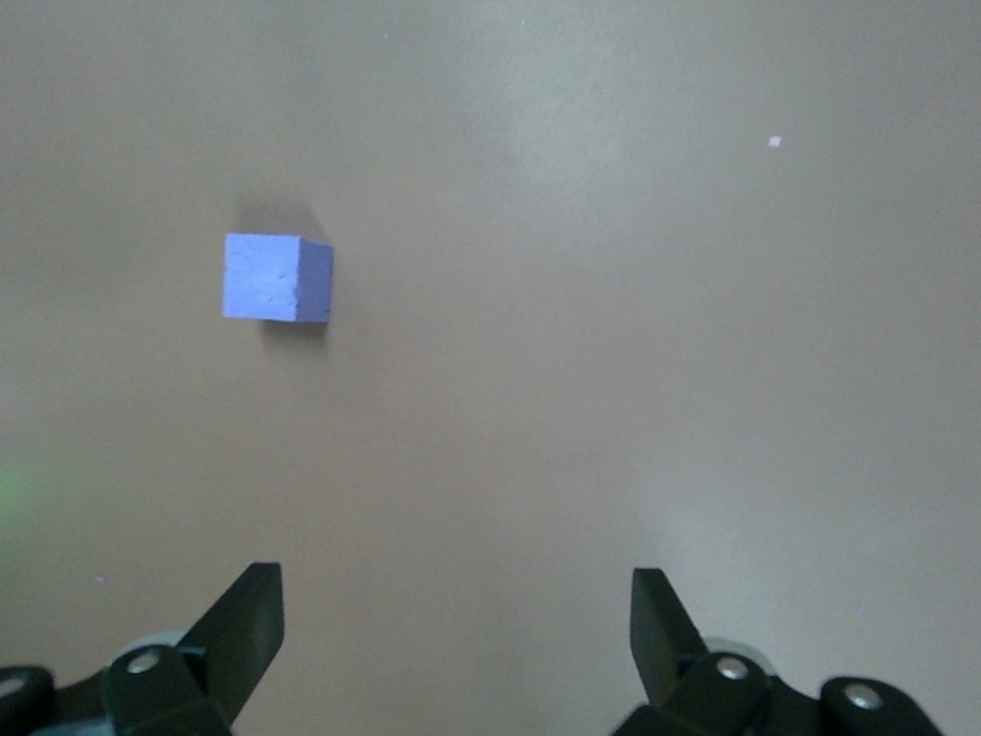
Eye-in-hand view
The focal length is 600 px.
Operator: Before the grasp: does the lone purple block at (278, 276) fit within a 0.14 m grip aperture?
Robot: Yes
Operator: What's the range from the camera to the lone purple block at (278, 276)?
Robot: I'd estimate 43.3 cm.
